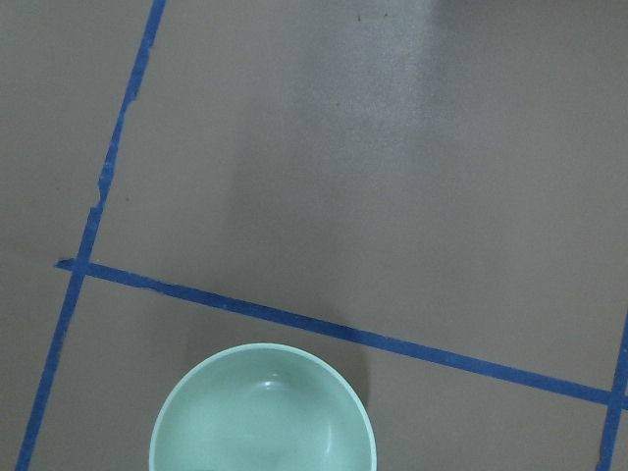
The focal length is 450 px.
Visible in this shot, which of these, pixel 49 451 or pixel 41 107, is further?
pixel 41 107

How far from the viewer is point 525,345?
1.063 feet

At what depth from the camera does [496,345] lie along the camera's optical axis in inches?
12.77

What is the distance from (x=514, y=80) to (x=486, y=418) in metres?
0.248

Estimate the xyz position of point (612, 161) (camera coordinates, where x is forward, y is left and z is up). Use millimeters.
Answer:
(334, -219, 54)

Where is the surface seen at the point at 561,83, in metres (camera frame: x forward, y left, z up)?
(0.339, -0.185, 0.113)

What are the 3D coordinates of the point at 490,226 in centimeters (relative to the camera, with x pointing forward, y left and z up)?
(33.1, -12.8, 0.6)

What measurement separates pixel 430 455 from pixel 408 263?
13.6cm

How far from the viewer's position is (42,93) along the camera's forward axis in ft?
1.132

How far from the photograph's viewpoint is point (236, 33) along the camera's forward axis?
1.138ft

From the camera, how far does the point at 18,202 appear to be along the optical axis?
13.30 inches

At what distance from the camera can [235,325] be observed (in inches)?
12.92

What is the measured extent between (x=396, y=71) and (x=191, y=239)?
0.652ft

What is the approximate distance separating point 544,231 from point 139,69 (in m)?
0.325

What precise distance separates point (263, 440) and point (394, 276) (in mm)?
147

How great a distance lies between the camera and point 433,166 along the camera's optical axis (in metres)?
0.335

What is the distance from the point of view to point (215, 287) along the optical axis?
33.1cm

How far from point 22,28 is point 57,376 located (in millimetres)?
266

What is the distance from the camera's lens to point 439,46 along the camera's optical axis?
0.343 metres
